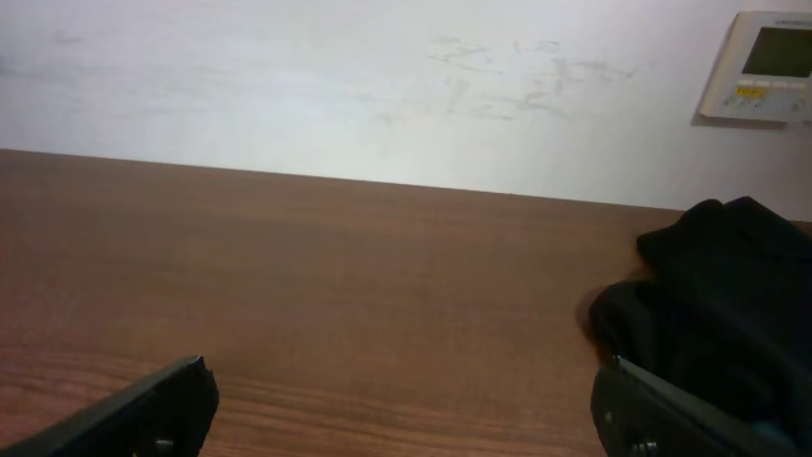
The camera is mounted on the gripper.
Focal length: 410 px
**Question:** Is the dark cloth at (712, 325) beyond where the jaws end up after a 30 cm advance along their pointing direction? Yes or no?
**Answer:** No.

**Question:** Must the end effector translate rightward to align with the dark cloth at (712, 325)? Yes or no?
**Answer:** Yes.

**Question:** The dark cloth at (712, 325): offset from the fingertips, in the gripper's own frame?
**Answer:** Right: 23.0 cm, down: 12.2 cm, forward: 17.6 cm.

